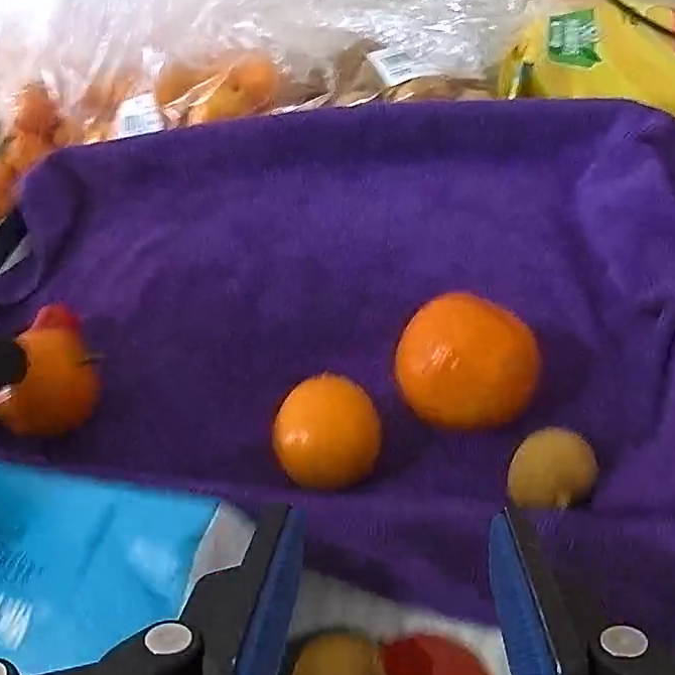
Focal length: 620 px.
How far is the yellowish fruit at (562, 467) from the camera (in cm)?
17.6
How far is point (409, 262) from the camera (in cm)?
25.6
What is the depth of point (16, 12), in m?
0.329
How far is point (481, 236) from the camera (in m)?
0.260
